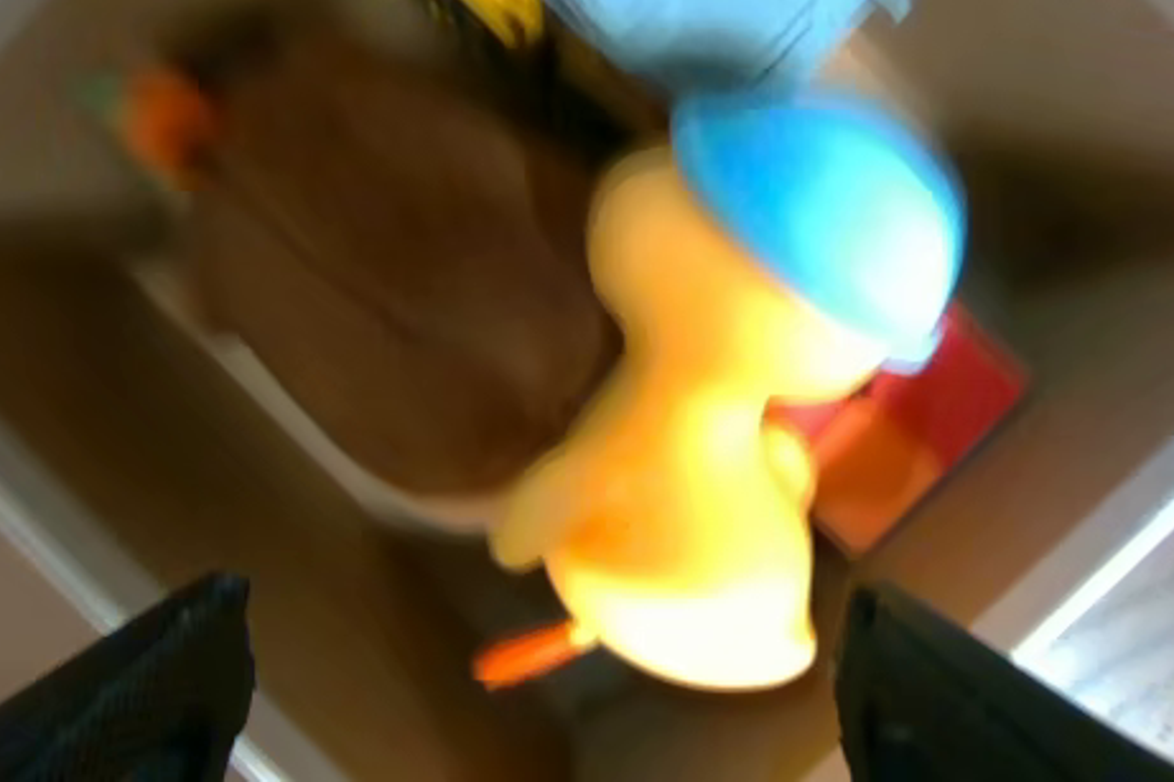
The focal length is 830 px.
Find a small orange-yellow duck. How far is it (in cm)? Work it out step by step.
Location: (775, 230)
Edge pixels: (641, 666), (820, 95)
Apparent span = sqrt((820 - 641)**2 + (666 - 95)**2) = 598 px
Actual span ~ 9.3 cm
Depth = focal length * actual span / apparent span = 830 * 9.3 / 598 = 12.9 cm
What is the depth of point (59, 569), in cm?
12.6
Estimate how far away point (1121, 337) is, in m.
0.16
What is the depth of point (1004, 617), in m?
0.12
